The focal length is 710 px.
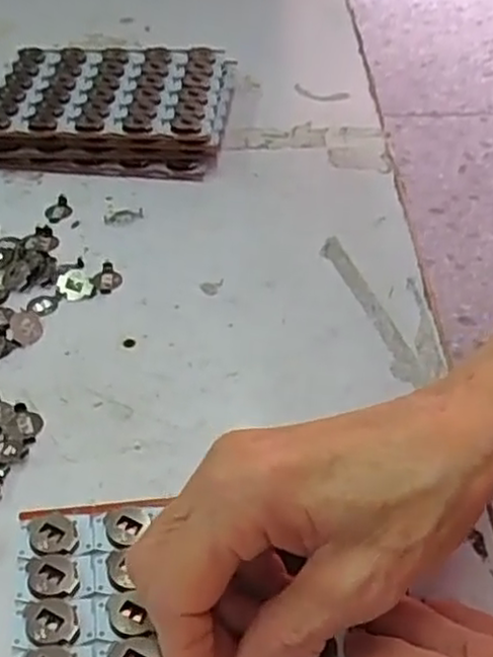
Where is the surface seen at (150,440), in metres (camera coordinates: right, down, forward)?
(-0.042, 0.049, 0.303)

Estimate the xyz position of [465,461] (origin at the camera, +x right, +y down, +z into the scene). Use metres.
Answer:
(0.060, 0.037, 0.201)

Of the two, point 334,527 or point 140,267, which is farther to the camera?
point 140,267

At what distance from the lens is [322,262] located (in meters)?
0.397

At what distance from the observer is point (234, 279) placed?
15.07 inches

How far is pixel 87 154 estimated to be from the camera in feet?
1.499

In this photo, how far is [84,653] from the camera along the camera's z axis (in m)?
0.228

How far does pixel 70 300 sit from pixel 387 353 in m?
0.162

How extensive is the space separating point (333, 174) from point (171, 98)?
0.115 m

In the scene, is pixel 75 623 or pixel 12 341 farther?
pixel 12 341

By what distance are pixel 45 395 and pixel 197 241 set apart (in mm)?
136

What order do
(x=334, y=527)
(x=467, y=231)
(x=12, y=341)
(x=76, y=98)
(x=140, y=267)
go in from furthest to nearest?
(x=467, y=231) → (x=76, y=98) → (x=140, y=267) → (x=12, y=341) → (x=334, y=527)

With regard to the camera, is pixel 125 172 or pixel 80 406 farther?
pixel 125 172

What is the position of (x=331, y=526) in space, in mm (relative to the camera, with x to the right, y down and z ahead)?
(23, 55, 193)

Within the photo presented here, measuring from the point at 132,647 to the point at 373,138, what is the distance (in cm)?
36.4

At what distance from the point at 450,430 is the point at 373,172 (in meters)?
0.280

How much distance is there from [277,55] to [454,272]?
0.853 meters

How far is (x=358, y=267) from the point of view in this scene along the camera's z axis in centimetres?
39.5

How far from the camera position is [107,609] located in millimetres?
239

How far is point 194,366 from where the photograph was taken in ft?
1.106

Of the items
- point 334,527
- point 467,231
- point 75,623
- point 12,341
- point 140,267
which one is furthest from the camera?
point 467,231

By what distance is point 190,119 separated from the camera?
0.458m

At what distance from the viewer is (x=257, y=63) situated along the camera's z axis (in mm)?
1035
